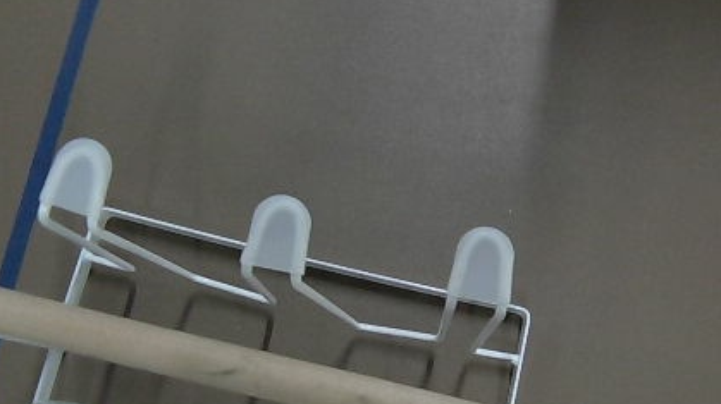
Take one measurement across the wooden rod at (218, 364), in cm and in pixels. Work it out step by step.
Physical size ≈ 1.3 cm
Opposite edges: (213, 385), (224, 342)
Size in the image = √((224 - 213)² + (385 - 342)²) = 44 px
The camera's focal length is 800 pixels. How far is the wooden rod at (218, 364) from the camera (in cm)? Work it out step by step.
Distance from the camera = focal length × physical size / size in the image = 800 × 1.3 / 44 = 23.6 cm
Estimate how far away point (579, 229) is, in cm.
42.8
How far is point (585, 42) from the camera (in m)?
0.446
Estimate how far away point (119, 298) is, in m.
0.408
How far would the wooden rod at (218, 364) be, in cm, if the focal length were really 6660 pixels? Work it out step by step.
Distance from the camera = focal length × physical size / size in the image = 6660 × 1.3 / 44 = 196.8 cm
